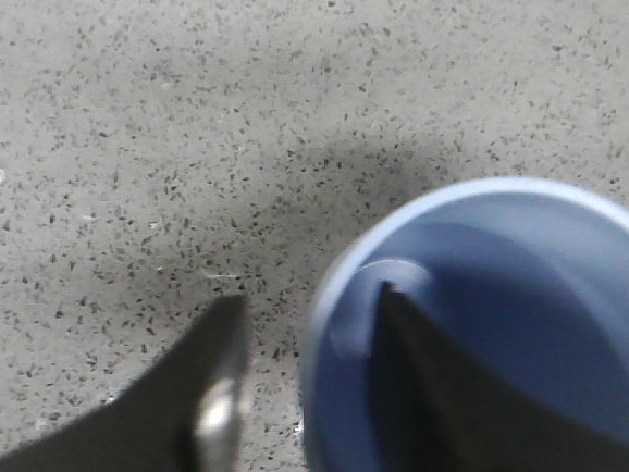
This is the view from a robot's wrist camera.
Tell me the distance from the viewpoint to the surface at (271,278).
A: 93.5cm
B: 43.2cm
C: 202.2cm
D: 20.0cm
D
Depth of the blue cup at (525,328) from the viewer?
A: 9.9cm
B: 15.6cm
B
As seen in the photo, which lies farther from the camera: the surface at (75,45) or the surface at (507,334)?
A: the surface at (507,334)
B: the surface at (75,45)
B
